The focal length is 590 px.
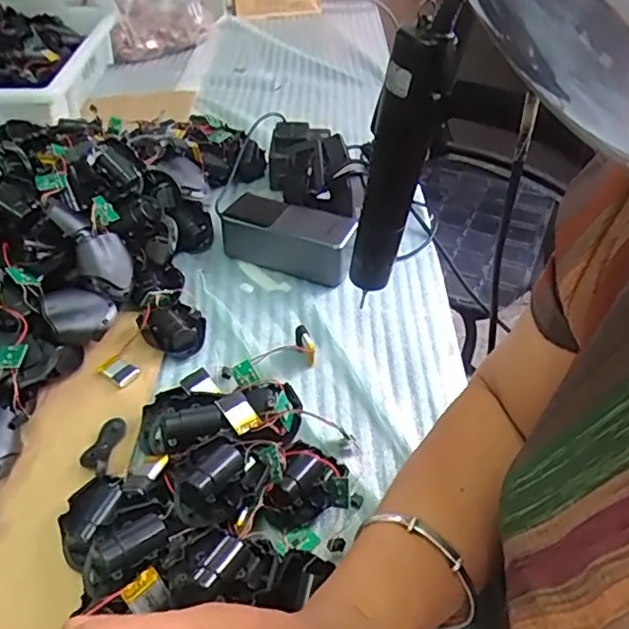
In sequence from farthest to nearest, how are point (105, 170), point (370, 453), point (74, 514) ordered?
point (105, 170), point (370, 453), point (74, 514)

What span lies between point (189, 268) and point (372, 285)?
20.6cm

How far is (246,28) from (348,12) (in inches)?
7.88

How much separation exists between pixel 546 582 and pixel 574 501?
39mm

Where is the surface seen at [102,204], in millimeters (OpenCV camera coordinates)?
(-192, -100, 536)

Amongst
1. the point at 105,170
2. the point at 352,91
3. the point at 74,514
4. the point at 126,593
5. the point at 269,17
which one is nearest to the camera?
the point at 126,593

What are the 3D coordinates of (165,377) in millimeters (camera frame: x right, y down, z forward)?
(-123, 52, 488)

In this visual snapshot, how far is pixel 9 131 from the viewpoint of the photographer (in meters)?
0.765

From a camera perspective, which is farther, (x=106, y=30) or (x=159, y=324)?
(x=106, y=30)

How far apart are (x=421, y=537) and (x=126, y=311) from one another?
13.68 inches

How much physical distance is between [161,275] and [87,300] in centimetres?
8.1

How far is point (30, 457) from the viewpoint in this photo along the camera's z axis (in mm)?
428

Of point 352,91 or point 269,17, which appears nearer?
point 352,91

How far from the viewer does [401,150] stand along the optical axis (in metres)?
0.386

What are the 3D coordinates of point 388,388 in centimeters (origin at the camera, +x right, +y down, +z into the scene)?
(6.0, 6.0, 48.2)

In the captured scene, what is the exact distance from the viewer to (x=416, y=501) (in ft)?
1.062

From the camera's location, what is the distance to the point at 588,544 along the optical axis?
22.6 cm

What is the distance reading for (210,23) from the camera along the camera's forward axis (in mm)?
1023

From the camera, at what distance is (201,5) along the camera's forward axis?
0.987m

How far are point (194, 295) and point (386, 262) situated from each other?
0.192 meters

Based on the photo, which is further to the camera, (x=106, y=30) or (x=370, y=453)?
(x=106, y=30)

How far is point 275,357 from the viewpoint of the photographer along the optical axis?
0.483 m

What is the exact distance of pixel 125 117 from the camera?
786mm
